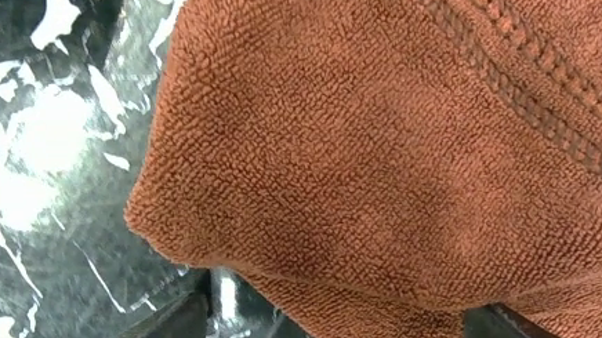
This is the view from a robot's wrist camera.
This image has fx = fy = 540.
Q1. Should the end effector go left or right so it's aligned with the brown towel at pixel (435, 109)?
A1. right

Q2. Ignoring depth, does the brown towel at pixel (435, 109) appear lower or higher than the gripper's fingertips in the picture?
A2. higher

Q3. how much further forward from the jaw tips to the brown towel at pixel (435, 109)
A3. about 2.1 centimeters

